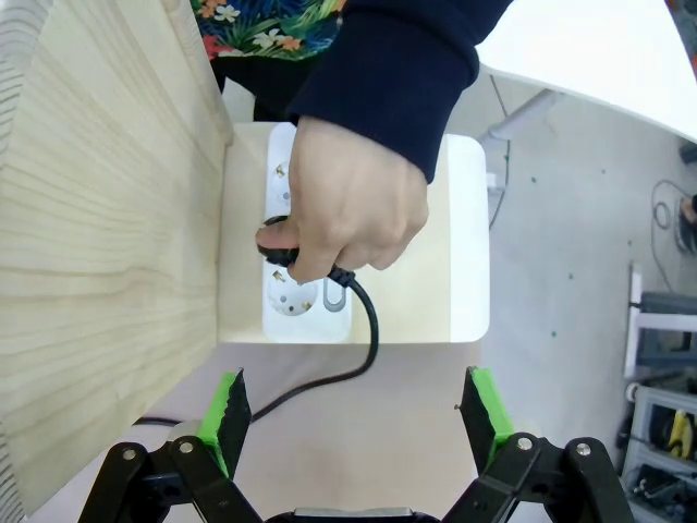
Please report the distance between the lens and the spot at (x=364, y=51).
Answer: around 17.1 cm
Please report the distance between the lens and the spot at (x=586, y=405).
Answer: around 142.2 cm
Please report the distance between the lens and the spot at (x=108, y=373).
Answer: around 12.3 cm
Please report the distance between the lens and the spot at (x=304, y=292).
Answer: around 30.1 cm
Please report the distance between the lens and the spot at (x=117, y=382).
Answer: around 13.0 cm
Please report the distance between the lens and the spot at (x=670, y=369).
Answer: around 145.2 cm
